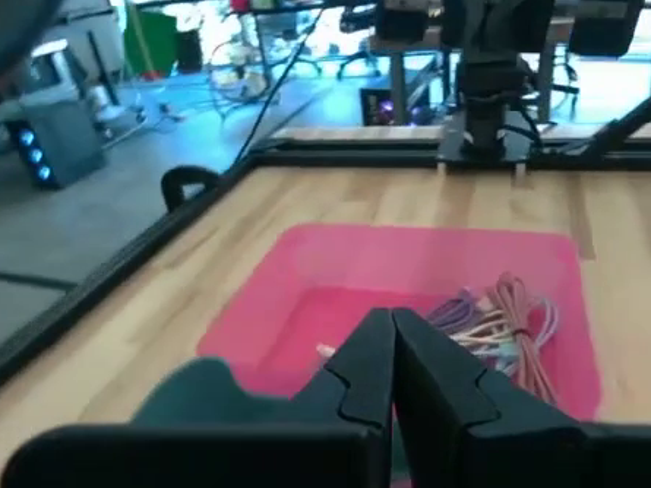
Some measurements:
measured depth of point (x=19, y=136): 12 feet.
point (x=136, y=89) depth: 18 feet.
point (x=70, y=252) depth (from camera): 9 feet.
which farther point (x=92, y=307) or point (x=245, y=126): Point (x=245, y=126).
